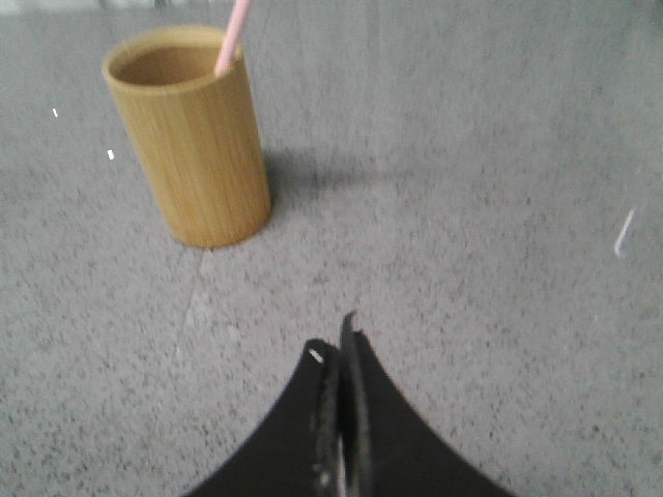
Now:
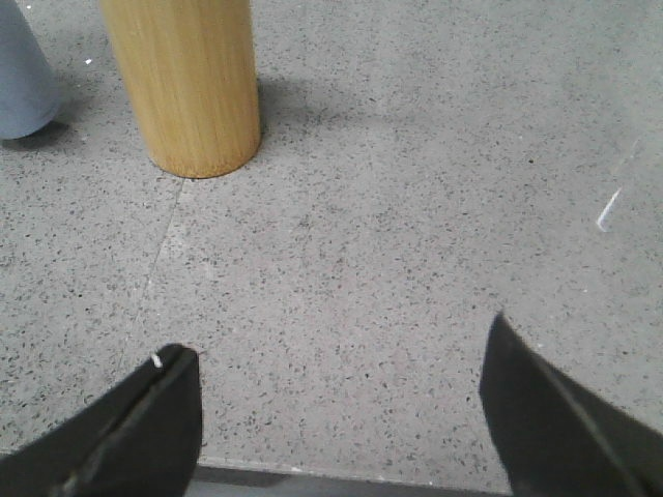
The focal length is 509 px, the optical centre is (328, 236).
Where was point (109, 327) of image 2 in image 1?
[142, 396]
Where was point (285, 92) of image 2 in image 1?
[291, 162]
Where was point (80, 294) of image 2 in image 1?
[114, 367]
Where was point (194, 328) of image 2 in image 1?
[222, 389]
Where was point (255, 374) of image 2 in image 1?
hidden
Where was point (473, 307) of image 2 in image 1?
[487, 343]
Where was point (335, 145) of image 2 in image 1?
[340, 204]
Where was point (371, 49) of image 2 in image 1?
[367, 114]
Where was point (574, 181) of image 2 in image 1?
[572, 215]
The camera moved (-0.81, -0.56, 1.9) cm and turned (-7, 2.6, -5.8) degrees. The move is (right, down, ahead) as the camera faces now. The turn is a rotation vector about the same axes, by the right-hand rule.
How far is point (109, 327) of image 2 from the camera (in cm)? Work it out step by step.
Same point in image 1: (142, 396)
Lens distortion: small
Corrected for the turn = (142, 396) rotated by (7, -2.6, 5.8) degrees = (109, 312)
Parallax in y = 312 - 327 = -15 px
Pixels from centre = 312 - 236 = 76 px
Depth = (focal length * move down - pixels from centre * move ahead) / parallax = (509 * (-0.56) - 76 * 1.9) / (-15) = (-285.04 - 144.4) / (-15) = -429.44 / (-15) = 28.6 cm
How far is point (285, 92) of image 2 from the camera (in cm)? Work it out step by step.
Same point in image 1: (291, 162)
Lens distortion: small
Corrected for the turn = (291, 162) rotated by (7, -2.6, 5.8) degrees = (278, 92)
Parallax in x = 278 - 285 = -7 px, too small to triangulate
Depth by eye ≈ 40.2 cm
